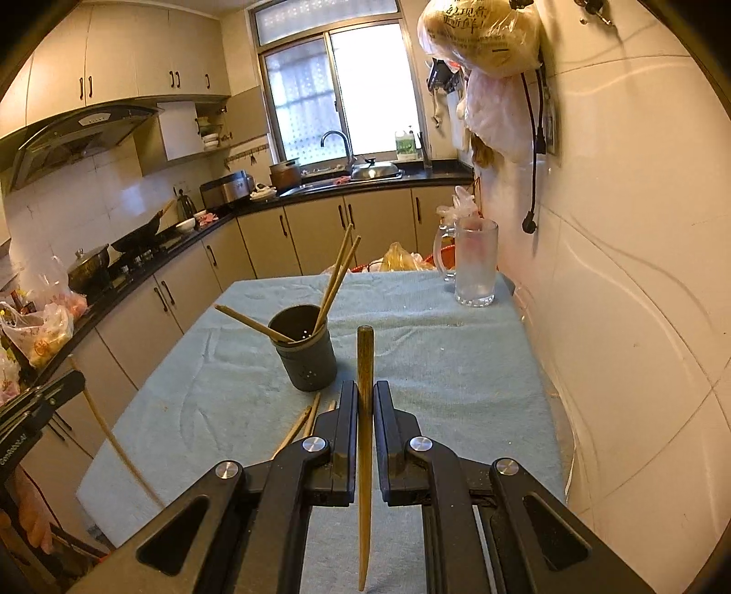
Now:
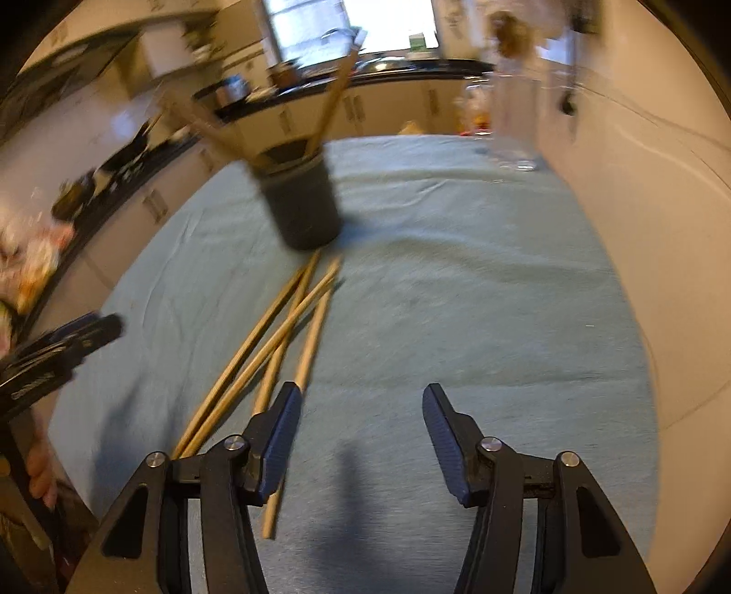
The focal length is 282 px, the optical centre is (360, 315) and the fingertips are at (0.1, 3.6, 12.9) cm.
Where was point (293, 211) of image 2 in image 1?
[301, 368]
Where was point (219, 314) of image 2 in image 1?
[248, 433]
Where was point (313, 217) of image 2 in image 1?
[315, 371]
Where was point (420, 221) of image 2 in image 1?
[395, 369]
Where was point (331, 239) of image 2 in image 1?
[328, 383]
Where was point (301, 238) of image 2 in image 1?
[307, 384]
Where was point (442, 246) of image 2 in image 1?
[409, 391]
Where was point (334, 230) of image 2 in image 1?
[331, 376]
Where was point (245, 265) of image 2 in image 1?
[264, 397]
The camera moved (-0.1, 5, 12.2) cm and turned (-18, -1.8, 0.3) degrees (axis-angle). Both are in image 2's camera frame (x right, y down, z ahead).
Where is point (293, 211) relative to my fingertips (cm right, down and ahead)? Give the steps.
In image 1: (301, 368)
Lens distortion: too large to triangulate
Estimated depth ≈ 24.1 cm
Right of the camera ≈ -6.1 cm
Down from the camera ≈ -9.6 cm
Offset = (right, down, depth) - fingertips = (-6.1, -9.6, 24.1) - (0.1, 3.6, 12.9) = (-6.2, -13.2, 11.2) cm
Would closing now pinch that exact spot? no
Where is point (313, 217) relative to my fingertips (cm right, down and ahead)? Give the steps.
In image 1: (315, 371)
Lens distortion: too large to triangulate
Estimated depth ≈ 25.2 cm
Right of the camera ≈ -4.4 cm
Down from the camera ≈ -9.3 cm
Offset = (right, down, depth) - fingertips = (-4.4, -9.3, 25.2) - (0.1, 3.6, 12.9) = (-4.5, -12.9, 12.3) cm
Would closing now pinch that exact spot? no
